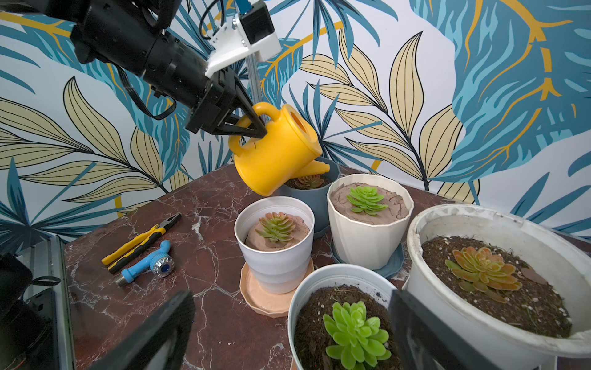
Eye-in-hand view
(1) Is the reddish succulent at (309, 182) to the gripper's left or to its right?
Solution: right
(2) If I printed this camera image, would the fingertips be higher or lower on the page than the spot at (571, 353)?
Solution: higher
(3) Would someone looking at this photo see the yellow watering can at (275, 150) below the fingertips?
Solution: no
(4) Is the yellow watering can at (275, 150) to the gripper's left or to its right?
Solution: left
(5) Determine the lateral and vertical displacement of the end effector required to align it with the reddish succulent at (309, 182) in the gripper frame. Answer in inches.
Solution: 1.4 right; 4.3 down
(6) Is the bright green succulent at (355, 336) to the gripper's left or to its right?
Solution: right
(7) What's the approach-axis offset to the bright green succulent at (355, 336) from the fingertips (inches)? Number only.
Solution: 2.1
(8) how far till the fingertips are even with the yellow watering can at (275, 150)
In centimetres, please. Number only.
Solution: 23.6
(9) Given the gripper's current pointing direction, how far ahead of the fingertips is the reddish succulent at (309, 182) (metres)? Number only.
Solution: 0.331
